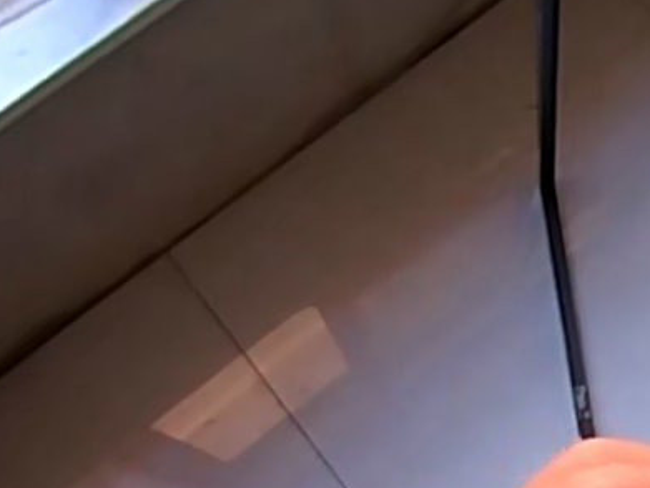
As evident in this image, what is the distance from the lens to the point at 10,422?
145.4cm

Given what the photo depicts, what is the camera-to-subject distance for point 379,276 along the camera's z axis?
1698 mm

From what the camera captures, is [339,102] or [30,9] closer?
[30,9]

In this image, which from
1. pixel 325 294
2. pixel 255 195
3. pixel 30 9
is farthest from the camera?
pixel 325 294

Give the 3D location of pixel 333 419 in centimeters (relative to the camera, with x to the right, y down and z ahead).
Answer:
(1.5, 30.5, 176.1)

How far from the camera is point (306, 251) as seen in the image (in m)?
1.619

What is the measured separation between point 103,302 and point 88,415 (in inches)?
7.25

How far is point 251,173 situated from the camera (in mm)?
1453

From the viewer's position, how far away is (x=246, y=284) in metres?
1.582

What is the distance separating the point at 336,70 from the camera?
136.8 centimetres

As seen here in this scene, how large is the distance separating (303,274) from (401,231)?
0.182 m

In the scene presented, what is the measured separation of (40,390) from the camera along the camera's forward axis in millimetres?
1472

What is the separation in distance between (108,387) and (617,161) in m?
0.904

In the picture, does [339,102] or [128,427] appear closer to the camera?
[339,102]

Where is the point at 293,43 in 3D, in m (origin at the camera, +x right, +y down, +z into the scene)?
(-0.039, -0.253, 1.276)

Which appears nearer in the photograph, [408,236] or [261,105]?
[261,105]

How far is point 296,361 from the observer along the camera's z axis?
1678mm

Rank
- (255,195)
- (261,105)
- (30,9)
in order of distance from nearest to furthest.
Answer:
(30,9) → (261,105) → (255,195)

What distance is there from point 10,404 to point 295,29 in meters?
0.667

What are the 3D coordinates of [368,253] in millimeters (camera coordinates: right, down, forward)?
(72, 15, 1669)

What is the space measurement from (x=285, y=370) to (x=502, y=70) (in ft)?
1.972

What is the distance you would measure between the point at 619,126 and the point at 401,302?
0.471 metres

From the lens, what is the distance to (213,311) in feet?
5.140
